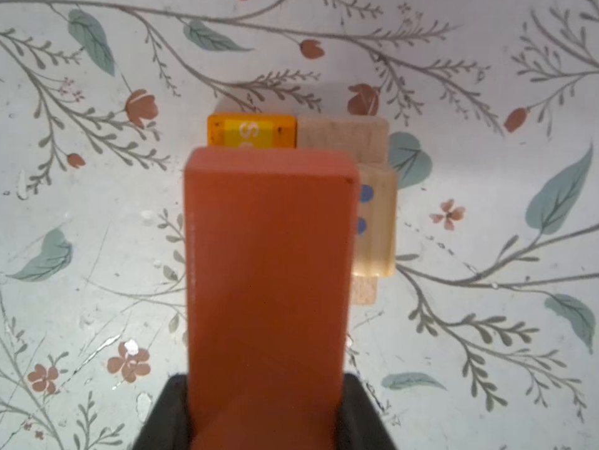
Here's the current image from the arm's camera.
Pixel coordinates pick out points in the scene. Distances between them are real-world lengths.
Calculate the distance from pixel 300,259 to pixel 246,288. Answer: 0.4 inches
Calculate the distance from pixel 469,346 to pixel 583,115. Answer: 3.5 inches
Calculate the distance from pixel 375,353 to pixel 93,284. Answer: 4.4 inches
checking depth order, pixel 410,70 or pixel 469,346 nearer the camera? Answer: pixel 410,70
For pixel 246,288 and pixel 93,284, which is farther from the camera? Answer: pixel 93,284
